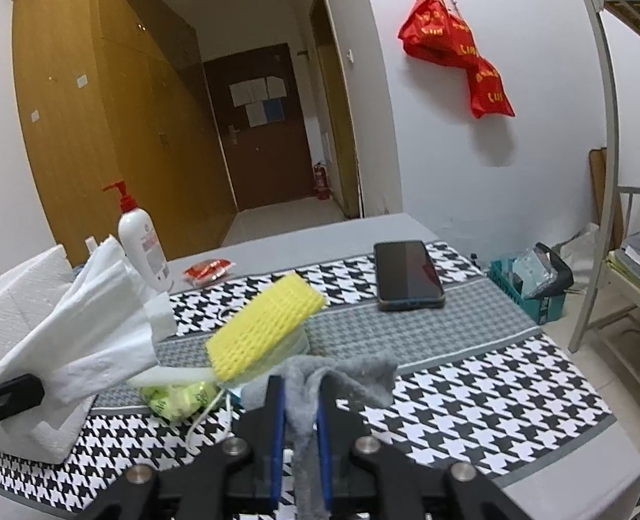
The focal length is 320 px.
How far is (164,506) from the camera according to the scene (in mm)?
53

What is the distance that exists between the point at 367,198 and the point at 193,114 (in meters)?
1.90

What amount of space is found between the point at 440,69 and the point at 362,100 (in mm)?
555

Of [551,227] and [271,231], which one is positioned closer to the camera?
[551,227]

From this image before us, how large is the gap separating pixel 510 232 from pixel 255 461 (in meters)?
1.78

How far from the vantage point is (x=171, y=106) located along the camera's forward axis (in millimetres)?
2044

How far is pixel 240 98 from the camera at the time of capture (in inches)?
133.14

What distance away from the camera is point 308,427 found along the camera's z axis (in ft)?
0.34

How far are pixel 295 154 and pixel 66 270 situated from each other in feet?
12.20

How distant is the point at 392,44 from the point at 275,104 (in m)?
2.70

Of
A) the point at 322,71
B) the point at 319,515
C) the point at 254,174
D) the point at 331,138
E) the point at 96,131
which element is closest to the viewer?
the point at 319,515

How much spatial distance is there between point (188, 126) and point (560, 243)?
114.68 inches

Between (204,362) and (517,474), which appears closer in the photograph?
(517,474)

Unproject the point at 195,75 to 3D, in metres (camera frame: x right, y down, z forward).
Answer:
(-1.273, -2.045, 2.770)

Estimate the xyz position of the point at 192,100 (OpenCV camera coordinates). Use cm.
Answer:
(-119.9, -160.5, 261.7)

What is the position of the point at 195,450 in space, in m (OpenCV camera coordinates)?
(-0.098, 0.148, 0.200)

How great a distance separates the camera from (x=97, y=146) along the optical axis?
1.18m

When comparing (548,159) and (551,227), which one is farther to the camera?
(551,227)

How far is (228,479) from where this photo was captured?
0.201 ft

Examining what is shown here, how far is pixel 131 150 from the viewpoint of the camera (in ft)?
4.55

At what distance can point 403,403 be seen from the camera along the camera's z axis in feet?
0.73

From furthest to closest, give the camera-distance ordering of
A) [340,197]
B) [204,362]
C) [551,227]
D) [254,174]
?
[254,174] → [340,197] → [551,227] → [204,362]

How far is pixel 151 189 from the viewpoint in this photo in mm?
1602
